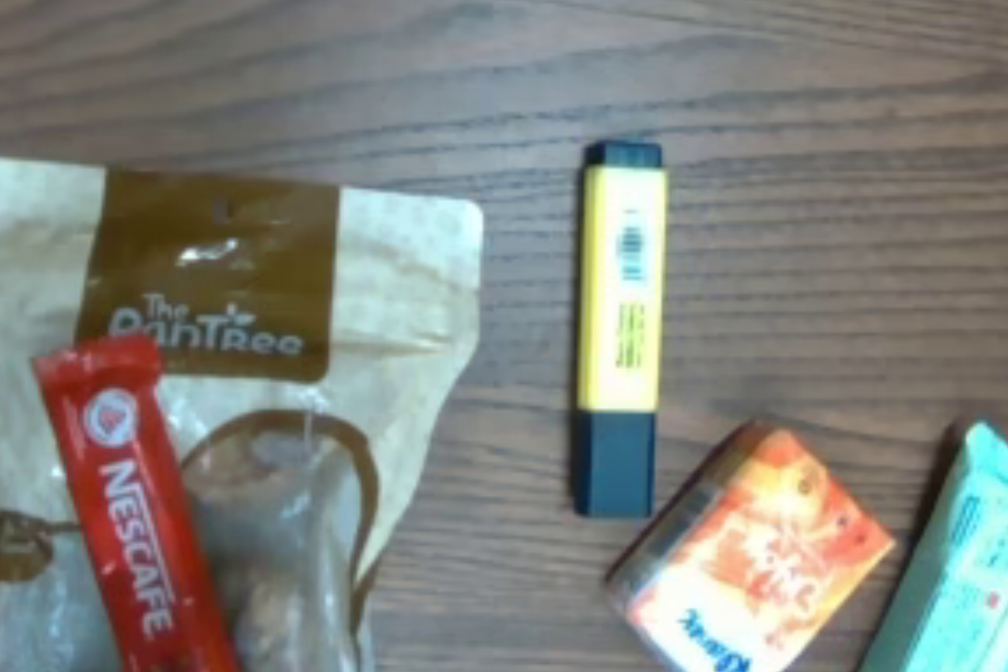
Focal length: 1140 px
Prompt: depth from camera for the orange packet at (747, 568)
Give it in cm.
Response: 34 centimeters.

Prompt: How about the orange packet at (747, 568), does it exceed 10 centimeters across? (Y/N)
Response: N.

